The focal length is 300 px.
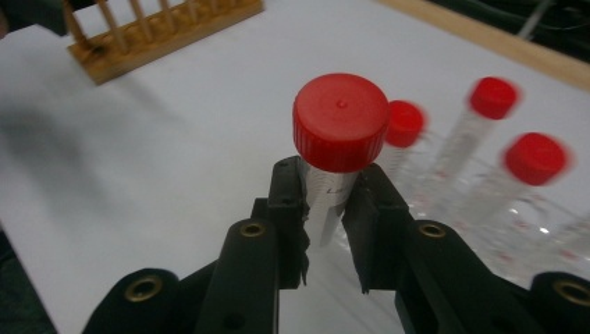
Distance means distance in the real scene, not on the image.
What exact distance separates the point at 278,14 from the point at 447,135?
278 mm

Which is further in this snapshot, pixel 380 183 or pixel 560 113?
pixel 560 113

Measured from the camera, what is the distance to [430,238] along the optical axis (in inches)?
2.67

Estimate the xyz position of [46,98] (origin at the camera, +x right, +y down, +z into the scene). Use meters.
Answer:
(-0.260, -0.072, 0.315)

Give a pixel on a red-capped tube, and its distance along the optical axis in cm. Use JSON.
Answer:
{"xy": [337, 149], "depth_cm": 5.3}

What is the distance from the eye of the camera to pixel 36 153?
0.892ft

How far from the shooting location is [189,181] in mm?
258

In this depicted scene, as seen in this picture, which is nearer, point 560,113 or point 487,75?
point 560,113

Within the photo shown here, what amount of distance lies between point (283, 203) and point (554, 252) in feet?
0.553

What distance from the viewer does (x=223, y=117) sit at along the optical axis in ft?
0.997

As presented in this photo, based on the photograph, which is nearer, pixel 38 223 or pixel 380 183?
pixel 380 183

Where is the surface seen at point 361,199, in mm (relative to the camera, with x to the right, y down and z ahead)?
(18, 9, 82)

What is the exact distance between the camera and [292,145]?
0.285 metres

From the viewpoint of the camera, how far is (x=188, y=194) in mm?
251

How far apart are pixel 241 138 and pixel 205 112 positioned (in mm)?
53

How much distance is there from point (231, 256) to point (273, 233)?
0.012 meters

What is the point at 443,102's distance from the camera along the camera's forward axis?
1.056 ft

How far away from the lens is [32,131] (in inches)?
11.31
